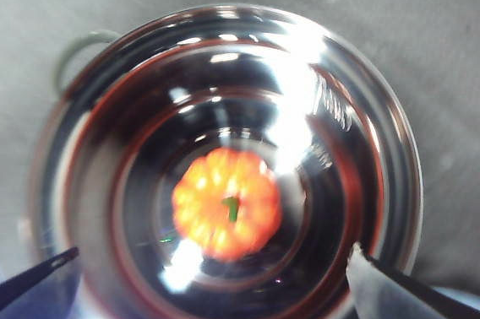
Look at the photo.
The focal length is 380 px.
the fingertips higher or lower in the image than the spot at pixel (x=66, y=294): higher
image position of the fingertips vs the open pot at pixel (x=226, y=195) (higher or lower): lower
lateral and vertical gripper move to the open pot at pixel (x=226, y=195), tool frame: right 0.7 centimeters and down 2.4 centimeters
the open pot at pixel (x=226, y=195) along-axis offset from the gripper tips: 11.4 centimeters
